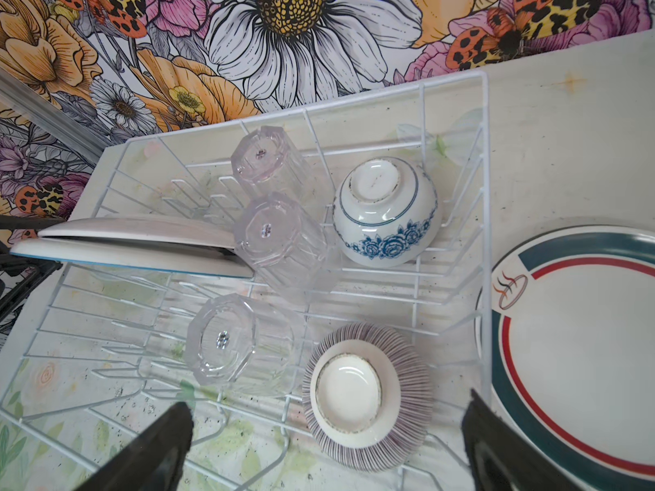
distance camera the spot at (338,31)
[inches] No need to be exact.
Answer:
15 in
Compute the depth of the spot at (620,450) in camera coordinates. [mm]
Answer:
180 mm
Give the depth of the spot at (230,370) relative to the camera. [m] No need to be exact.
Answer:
0.20 m
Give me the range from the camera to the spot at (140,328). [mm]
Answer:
398 mm
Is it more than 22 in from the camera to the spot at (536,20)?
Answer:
No
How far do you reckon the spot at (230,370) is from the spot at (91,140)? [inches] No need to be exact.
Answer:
31 in
